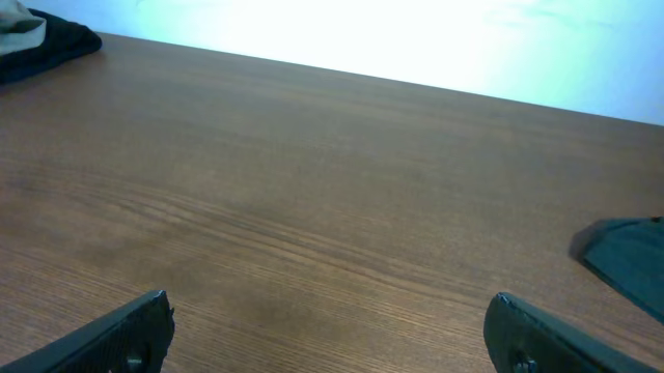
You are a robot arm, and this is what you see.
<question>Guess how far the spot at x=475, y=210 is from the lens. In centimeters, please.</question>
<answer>34.8 cm</answer>
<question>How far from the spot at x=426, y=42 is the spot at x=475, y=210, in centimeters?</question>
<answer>32.2 cm</answer>
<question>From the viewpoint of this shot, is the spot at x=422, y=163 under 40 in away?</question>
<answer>yes</answer>
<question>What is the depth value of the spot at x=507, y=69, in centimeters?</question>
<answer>53.4 cm</answer>
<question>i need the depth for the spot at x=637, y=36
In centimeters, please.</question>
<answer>46.6 cm</answer>
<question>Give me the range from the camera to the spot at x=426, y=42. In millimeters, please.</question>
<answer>542 mm</answer>
